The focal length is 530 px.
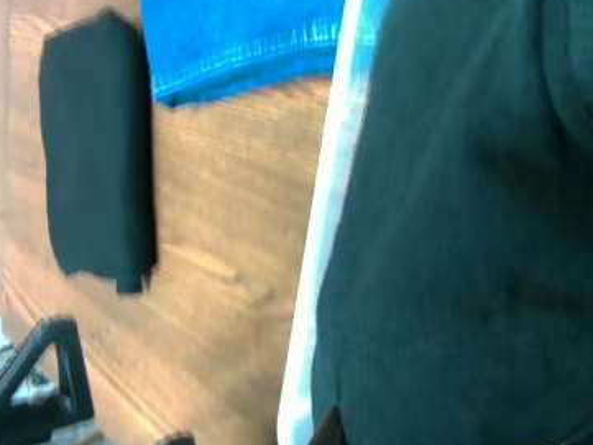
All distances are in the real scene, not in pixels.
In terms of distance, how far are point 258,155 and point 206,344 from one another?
0.585 ft

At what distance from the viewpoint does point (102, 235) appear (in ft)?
1.697

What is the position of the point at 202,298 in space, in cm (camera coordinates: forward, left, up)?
(48.0, 7.9, -6.6)

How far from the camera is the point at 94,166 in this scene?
516 mm

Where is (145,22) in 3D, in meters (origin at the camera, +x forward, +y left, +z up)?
(0.425, 0.111, 0.150)

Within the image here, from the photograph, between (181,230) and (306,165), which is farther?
(181,230)

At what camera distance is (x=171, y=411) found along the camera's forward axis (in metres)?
0.528

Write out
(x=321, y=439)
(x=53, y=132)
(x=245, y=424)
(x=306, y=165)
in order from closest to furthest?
(x=321, y=439) → (x=306, y=165) → (x=245, y=424) → (x=53, y=132)

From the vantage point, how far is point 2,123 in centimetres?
73.5

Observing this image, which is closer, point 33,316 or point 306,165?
point 306,165

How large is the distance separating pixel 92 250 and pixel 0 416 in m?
0.271

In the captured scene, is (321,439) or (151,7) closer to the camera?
(321,439)

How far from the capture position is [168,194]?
1.658 feet

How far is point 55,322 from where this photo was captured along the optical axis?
27.2 centimetres

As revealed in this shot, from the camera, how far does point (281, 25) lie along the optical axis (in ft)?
1.055

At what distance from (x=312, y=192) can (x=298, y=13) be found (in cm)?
12.3

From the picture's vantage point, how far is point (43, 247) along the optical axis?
2.258 feet

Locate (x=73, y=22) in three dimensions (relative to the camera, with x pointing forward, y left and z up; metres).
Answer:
(0.597, 0.227, 0.206)

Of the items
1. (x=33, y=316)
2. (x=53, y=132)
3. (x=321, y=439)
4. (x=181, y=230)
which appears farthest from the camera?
(x=33, y=316)

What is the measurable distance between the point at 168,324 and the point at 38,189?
0.922 feet

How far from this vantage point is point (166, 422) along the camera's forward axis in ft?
1.759

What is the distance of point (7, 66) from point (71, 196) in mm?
273

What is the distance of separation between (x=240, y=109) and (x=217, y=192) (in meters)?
0.073
